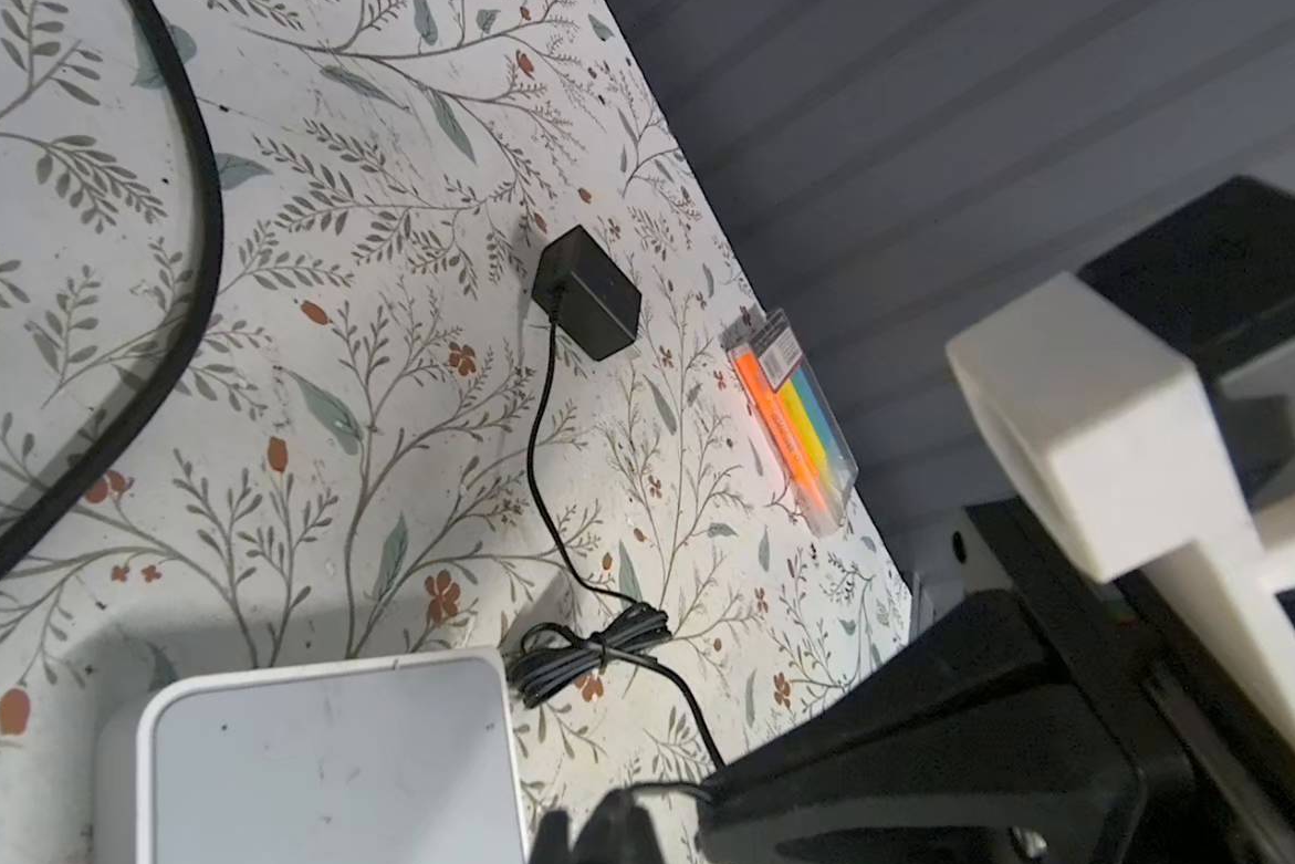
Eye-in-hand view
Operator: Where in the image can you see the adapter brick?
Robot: (585, 306)
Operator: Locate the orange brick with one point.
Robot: I don't see any orange brick in this image.
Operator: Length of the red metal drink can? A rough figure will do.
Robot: I can't see the red metal drink can here.
